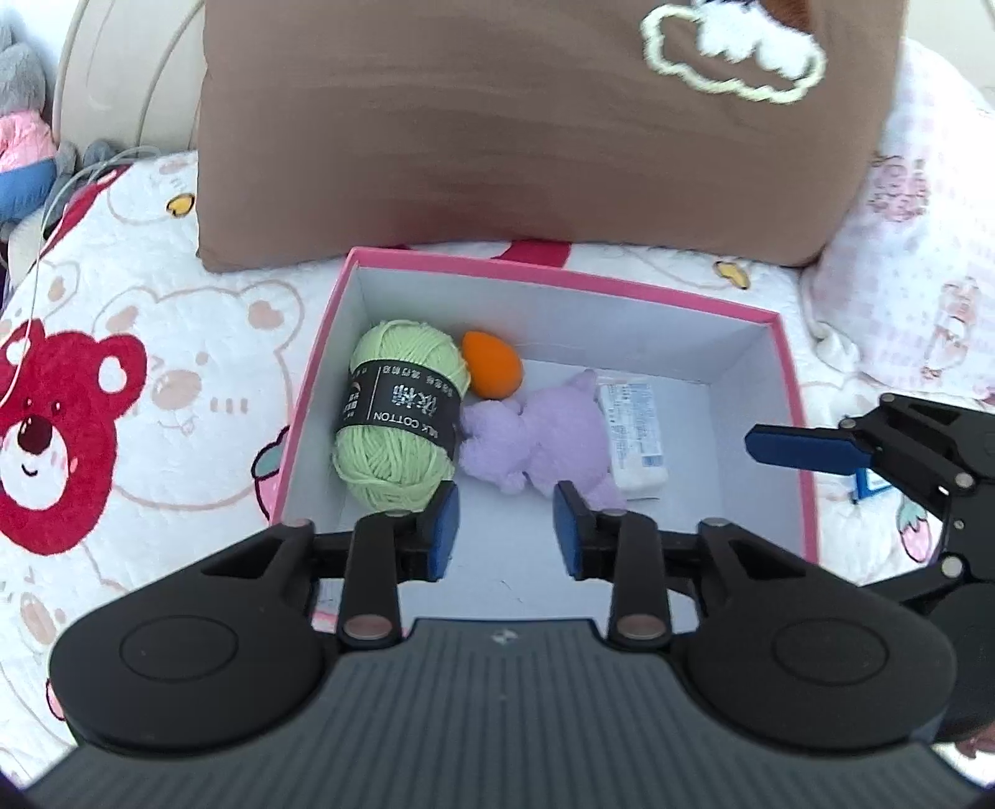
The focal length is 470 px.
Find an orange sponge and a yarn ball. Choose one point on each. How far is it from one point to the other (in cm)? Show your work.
Orange sponge: at (492, 372), depth ≈ 31.8 cm
Yarn ball: at (398, 411), depth ≈ 25.3 cm
Difference across the image ≈ 5.6 cm
Depth difference = 31.8 - 25.3 = 6.5 cm
Distance = √(difference across the image² + depth difference²) = √(5.6² + 6.5²) = 8.6 cm
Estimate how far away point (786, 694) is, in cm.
4.1
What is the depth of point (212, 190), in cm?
30.9
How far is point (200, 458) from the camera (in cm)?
29.3
